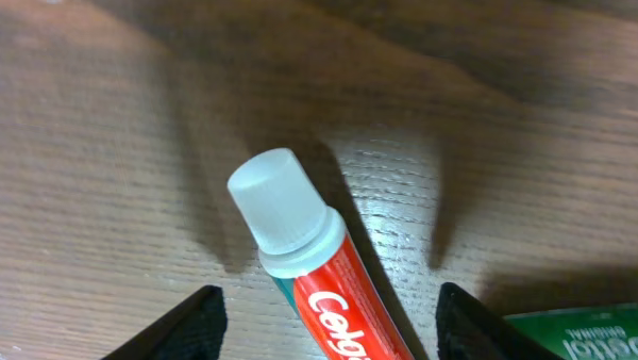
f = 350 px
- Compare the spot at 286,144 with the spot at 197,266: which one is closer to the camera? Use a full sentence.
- Between the spot at 286,144 and the spot at 197,266, the lens is nearest to the spot at 286,144.
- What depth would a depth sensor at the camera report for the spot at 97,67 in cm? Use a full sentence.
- The camera is separated from the spot at 97,67 by 7.8 centimetres.
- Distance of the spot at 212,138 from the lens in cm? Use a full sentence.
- Along the camera's viewing axis, the spot at 212,138 is 8.5 centimetres out.
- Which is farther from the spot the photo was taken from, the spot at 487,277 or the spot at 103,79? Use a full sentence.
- Of the spot at 487,277 and the spot at 103,79, the one farther from the camera is the spot at 487,277.
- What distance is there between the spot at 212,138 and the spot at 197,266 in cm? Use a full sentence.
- The estimated distance from the spot at 197,266 to the spot at 212,138 is 4.3 centimetres.
